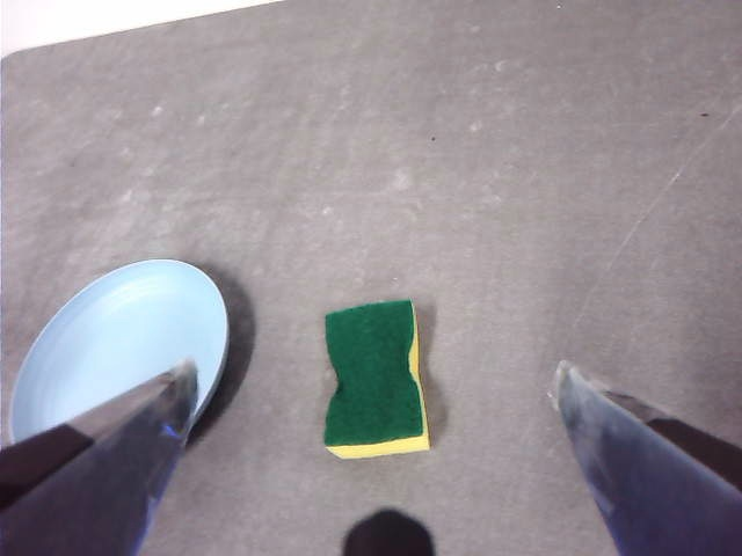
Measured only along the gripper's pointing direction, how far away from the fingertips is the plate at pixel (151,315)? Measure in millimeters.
The plate at pixel (151,315): 309 mm.
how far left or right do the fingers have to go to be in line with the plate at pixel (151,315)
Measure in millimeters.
Something like 203 mm left.
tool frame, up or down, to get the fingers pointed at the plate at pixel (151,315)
You'd move down.
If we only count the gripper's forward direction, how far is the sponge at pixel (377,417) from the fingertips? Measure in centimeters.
Estimated 16.5 cm.
